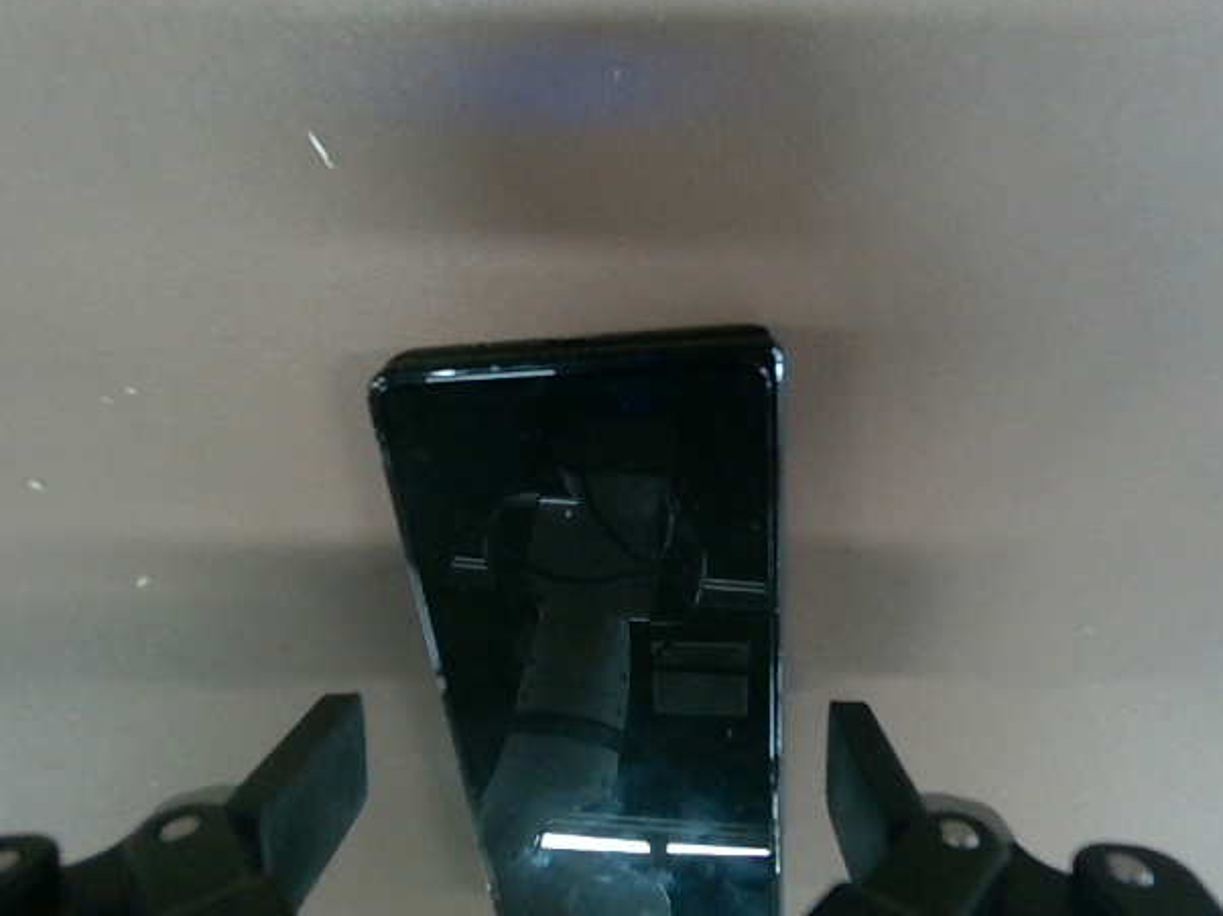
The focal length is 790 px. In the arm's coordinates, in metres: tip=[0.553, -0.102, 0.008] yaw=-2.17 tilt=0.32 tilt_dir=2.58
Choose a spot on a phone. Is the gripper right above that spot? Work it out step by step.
Phone: at (600, 622)
Going straight down, the gripper lands at: (603, 714)
Offset right in the image ≈ -0.001 m
Offset up in the image ≈ 0.024 m
Image right, in the arm's axes = (cos(yaw), sin(yaw)) = (cos(-2.17), sin(-2.17)) = (-0.564, -0.826)
Image up, in the arm's axes = (-sin(yaw), cos(yaw)) = (0.826, -0.564)
Move = offset right · image right + offset up · image up = -0.001 · (-0.564, -0.826) + 0.024 · (0.826, -0.564) = (0.020, -0.013) m
Goal = tip + move = (0.553, -0.102) + (0.020, -0.013) = (0.573, -0.115) m
Length of the move = √(0.020² + (-0.013)²) = 0.024 m
Lined up (within 0.02 m)? 0.024 ≥ 0.02, so no
